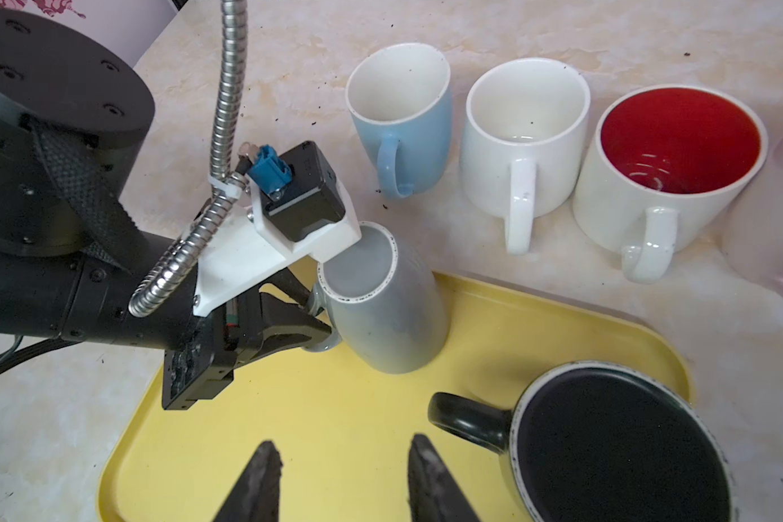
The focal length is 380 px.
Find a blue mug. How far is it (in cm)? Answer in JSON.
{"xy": [399, 83], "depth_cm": 33.2}
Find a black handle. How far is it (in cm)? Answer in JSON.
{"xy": [474, 421], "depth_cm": 19.6}
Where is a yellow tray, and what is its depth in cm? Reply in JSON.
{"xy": [339, 414], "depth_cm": 29.4}
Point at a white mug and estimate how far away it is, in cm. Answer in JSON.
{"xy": [527, 105], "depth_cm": 30.7}
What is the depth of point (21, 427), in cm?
38.1
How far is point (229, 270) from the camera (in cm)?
18.8
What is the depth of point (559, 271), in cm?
29.5
